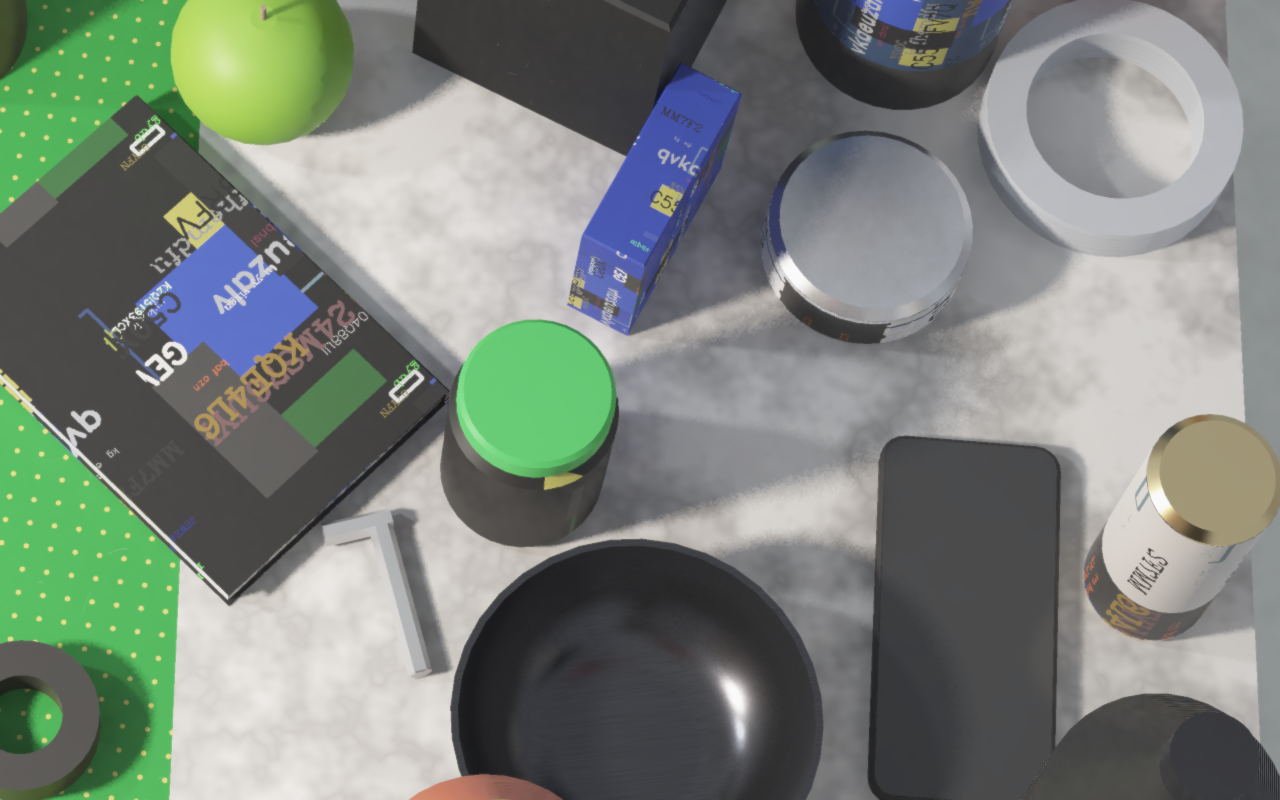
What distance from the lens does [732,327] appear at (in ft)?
5.728

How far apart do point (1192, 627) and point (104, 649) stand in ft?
1.449

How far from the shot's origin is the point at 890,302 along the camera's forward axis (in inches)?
67.64

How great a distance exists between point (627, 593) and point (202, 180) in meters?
0.248

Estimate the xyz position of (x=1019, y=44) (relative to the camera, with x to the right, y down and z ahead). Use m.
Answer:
(0.160, -0.150, 1.776)

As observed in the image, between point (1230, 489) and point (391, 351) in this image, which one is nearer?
point (1230, 489)

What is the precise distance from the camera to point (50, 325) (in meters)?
1.703

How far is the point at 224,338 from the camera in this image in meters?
1.708

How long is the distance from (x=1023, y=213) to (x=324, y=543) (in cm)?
32.7

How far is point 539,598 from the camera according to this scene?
65.61 inches

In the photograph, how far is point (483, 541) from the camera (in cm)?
170.4

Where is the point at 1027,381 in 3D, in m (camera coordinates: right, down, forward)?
(0.161, -0.008, 1.750)

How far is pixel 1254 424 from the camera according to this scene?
2.436 m

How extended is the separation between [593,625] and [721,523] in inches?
2.87

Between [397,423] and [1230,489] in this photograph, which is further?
[397,423]

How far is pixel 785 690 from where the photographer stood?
166.6 centimetres

